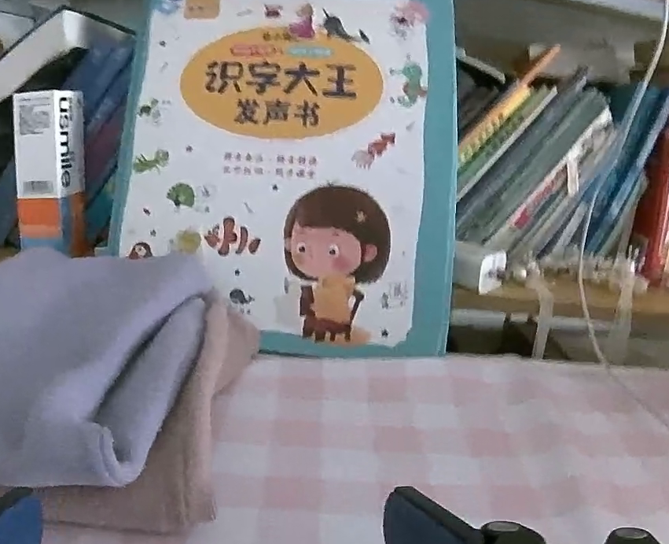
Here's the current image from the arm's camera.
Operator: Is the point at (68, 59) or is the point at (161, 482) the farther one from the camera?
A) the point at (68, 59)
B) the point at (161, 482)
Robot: A
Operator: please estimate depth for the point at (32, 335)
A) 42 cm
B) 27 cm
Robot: B
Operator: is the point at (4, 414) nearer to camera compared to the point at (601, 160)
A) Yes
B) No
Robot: A
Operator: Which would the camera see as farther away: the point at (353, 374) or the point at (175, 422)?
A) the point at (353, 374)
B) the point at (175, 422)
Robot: A
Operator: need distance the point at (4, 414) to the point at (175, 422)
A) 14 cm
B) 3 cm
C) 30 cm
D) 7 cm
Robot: D
